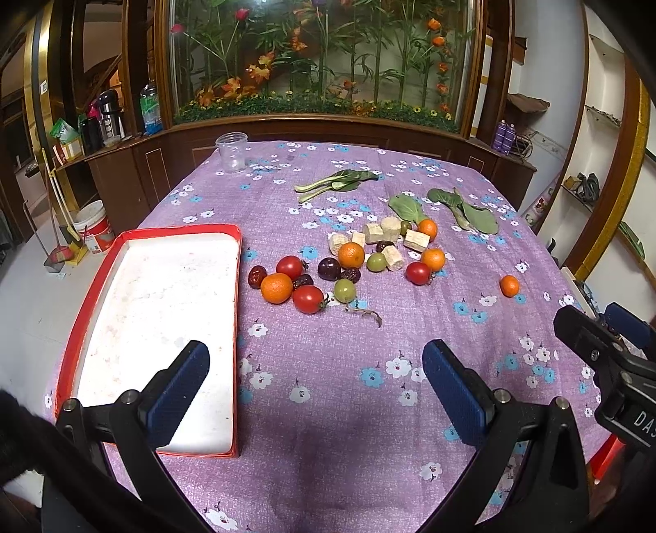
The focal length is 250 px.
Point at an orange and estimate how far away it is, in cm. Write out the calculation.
Location: (276, 287)
Edge pixels: (260, 288), (292, 288)
Size in the image = 292 - 260 = 32 px
Real size ~ 3.6 cm
Depth = focal length * real size / size in the image = 250 * 3.6 / 32 = 28.1 cm
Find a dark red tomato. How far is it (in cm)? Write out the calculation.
Location: (308, 297)
Edge pixels: (295, 306), (322, 292)
Size in the image = sqrt((322 - 295)**2 + (306 - 292)**2) = 30 px
Real size ~ 3.3 cm
Depth = focal length * real size / size in the image = 250 * 3.3 / 30 = 27.5 cm
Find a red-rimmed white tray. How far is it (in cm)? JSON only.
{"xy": [165, 287], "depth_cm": 28.4}
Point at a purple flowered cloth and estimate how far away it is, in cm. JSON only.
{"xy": [349, 441], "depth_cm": 18.1}
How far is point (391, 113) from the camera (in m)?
1.213
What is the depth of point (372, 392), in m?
0.216
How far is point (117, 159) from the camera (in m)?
1.052
